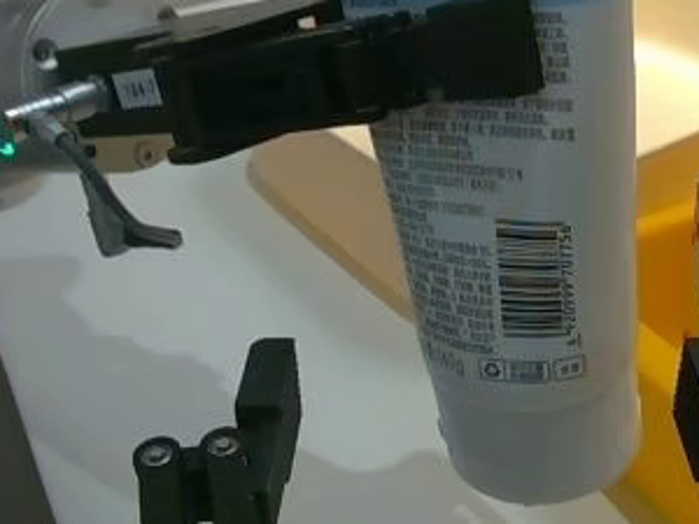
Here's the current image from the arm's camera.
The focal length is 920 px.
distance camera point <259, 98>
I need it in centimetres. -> 17.5
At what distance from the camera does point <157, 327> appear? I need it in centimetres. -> 43.3
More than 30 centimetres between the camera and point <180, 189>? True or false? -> true
